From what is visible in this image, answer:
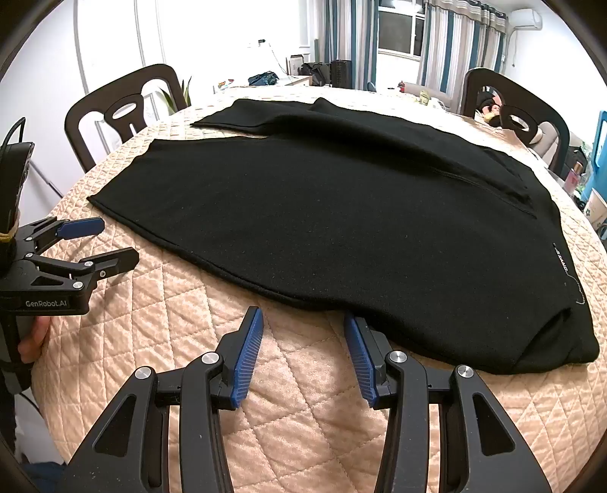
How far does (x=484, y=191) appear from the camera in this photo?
0.18 meters

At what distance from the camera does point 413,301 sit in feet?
0.40

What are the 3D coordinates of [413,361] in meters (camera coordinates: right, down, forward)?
(0.042, 0.039, 0.073)

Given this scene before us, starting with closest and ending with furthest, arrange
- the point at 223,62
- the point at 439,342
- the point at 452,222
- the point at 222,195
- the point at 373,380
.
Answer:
the point at 373,380, the point at 439,342, the point at 452,222, the point at 222,195, the point at 223,62

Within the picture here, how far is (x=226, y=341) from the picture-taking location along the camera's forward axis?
8.8 centimetres

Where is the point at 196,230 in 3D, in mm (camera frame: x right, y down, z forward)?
(-80, -19, 166)

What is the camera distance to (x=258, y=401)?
0.317 feet

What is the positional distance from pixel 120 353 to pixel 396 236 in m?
0.20

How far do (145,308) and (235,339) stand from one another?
0.284 ft

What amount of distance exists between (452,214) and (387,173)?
72 mm

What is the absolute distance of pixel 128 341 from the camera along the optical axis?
11.3cm

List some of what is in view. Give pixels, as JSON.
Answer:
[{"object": "small white logo", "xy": [565, 267]}]

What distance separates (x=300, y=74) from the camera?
8.527 feet

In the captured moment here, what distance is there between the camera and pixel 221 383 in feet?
0.23

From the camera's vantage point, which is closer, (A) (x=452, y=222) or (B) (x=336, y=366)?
(B) (x=336, y=366)

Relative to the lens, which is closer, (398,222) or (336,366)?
(336,366)

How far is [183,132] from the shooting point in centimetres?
33.4

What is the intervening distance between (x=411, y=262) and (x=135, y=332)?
0.18 m
